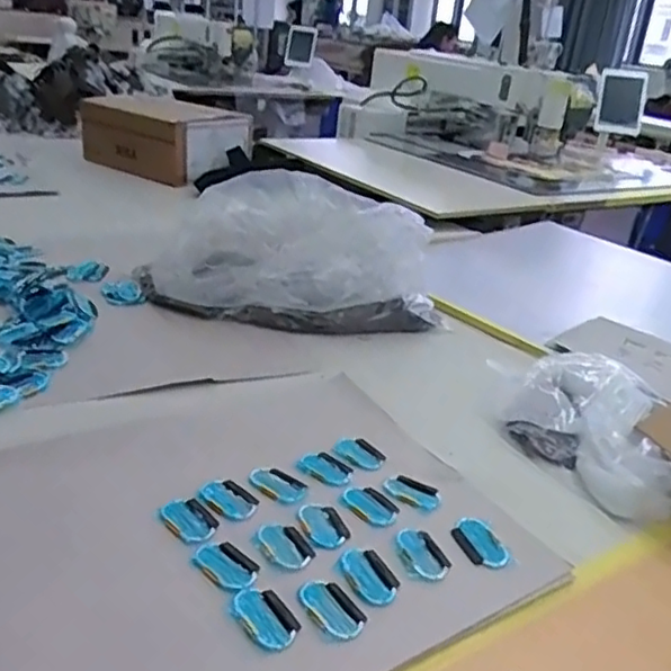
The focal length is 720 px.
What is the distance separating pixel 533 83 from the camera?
1.950 m

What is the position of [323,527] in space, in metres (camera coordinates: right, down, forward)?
(-0.011, 0.172, 0.642)

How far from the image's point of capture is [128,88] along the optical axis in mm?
2113

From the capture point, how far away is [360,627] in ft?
1.807

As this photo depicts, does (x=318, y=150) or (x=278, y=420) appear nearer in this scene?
(x=278, y=420)

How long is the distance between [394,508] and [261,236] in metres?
0.533

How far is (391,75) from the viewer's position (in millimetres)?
2466

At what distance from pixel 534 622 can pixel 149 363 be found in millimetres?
642

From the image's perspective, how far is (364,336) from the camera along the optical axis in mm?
1040

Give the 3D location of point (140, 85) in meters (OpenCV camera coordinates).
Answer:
(-0.581, -0.745, 2.130)

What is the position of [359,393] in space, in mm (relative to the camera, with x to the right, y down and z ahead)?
(29, 69, 853)

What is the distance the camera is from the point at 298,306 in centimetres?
101.4

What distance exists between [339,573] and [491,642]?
0.427 ft

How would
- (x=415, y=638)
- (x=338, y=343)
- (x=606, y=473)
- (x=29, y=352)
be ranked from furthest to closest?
1. (x=338, y=343)
2. (x=29, y=352)
3. (x=606, y=473)
4. (x=415, y=638)

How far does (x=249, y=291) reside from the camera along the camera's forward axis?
0.997 m

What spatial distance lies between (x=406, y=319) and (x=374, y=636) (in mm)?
568

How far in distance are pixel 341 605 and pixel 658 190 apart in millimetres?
1846

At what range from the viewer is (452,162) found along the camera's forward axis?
85.83 inches

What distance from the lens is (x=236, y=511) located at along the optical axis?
0.650 meters

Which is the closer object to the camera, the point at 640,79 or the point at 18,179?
the point at 18,179

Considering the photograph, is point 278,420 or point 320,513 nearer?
point 320,513

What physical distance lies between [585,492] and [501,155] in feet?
4.732

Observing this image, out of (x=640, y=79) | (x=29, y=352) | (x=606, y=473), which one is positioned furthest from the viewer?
(x=640, y=79)
